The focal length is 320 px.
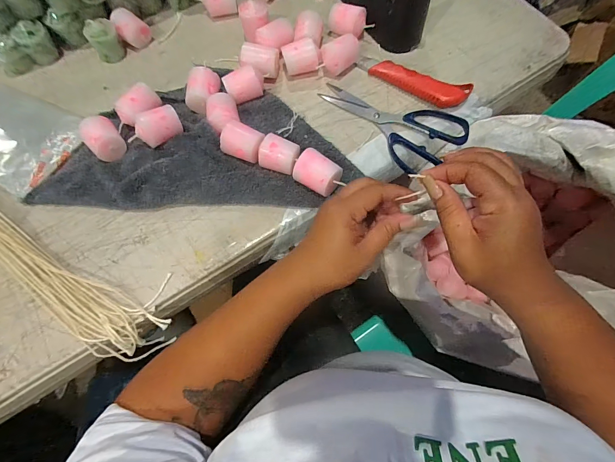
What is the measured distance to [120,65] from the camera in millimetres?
442

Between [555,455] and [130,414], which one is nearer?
[555,455]

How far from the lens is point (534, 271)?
0.22 meters

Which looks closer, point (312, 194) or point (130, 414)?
point (130, 414)

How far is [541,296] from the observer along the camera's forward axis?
0.22 meters

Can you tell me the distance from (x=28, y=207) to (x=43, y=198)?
27 mm

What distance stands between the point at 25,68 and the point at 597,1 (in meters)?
1.87

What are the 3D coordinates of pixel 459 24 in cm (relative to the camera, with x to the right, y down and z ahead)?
(21.3, -29.0, 44.5)

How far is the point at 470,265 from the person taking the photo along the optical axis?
228 mm

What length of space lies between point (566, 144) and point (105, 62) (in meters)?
0.59

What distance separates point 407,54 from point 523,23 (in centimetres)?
17.5

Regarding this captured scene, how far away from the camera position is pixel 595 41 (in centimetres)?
114.8

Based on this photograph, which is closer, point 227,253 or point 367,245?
point 367,245

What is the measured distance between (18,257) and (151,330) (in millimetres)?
152

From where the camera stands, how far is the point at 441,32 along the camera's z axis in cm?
44.1

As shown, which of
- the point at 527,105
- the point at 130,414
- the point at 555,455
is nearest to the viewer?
the point at 555,455

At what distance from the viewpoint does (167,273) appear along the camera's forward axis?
326 millimetres

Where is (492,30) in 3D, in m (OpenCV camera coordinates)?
(0.256, -0.278, 0.441)

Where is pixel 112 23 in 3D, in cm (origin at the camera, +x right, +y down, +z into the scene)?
(-25.9, -27.6, 42.2)

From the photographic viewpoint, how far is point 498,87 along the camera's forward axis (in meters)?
0.41

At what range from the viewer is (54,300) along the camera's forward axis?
1.031 feet

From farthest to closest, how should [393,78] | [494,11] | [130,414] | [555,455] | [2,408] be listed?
1. [494,11]
2. [393,78]
3. [2,408]
4. [130,414]
5. [555,455]

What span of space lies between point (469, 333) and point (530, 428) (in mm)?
186
